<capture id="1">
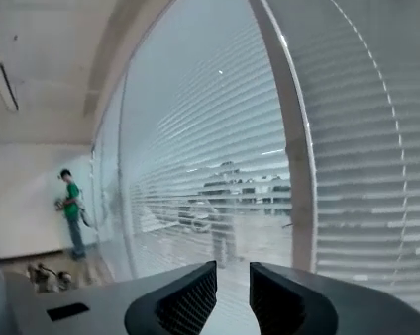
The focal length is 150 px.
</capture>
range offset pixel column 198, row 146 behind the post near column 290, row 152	6.3 inches
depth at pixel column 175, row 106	18.3 inches
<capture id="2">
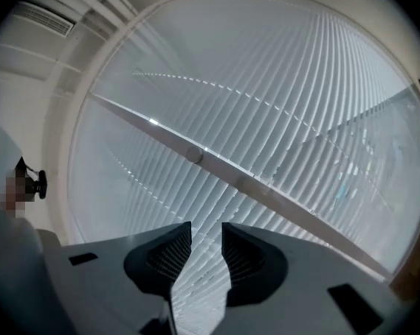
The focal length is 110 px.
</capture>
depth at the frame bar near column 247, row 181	7.9 inches
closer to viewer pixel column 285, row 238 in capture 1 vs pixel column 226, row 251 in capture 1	pixel column 285, row 238 in capture 1
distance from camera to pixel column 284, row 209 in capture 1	8.9 inches
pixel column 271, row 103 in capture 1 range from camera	9.8 inches
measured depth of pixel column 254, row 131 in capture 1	10.8 inches
